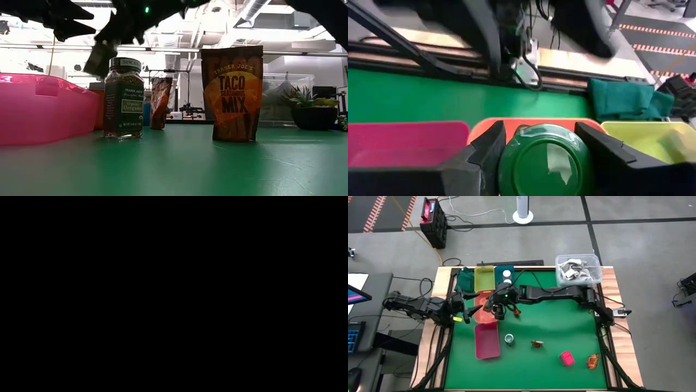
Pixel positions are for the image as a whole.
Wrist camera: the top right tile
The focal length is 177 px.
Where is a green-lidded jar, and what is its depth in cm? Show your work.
Location: (544, 160)
Endpoints: (500, 159), (591, 159)
Size in pixels = 591 - 500 = 91 px
Actual size ~ 3.7 cm
Distance from the camera = focal length * actual size / size in pixels = 177 * 3.7 / 91 = 7.2 cm
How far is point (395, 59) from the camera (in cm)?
39.6
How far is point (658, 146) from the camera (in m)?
0.355
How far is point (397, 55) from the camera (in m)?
0.403
